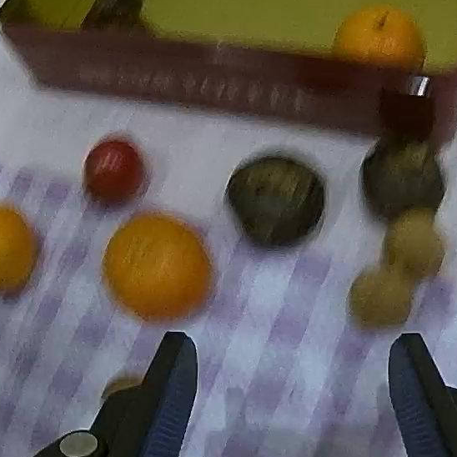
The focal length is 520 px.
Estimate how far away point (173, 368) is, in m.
0.10
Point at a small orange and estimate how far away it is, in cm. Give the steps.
Pixel: (158, 264)
Edges: (118, 228), (197, 307)
Span in pixels = √((197 - 118)² + (307 - 228)²) = 112 px
Actual span ≈ 4.2 cm
Depth = focal length · actual span / span in pixels = 520 · 4.2 / 112 = 19.5 cm
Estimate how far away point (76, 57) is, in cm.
22.4
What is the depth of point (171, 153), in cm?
23.1
